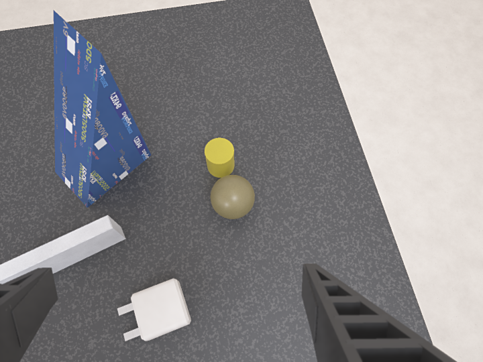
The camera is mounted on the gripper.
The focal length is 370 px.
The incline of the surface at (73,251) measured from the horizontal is 90 degrees.
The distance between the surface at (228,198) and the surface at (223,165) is 4.0 cm.
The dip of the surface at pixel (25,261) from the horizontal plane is 0 degrees.
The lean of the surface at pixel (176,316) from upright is 90 degrees.
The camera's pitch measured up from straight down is 23 degrees.
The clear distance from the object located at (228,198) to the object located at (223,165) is 1.0 cm.
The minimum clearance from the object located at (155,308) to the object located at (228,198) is 7.0 cm.
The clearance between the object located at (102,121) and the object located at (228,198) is 8.3 cm.
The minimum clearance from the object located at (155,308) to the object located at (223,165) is 11.1 cm.
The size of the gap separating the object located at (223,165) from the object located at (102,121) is 6.2 cm.
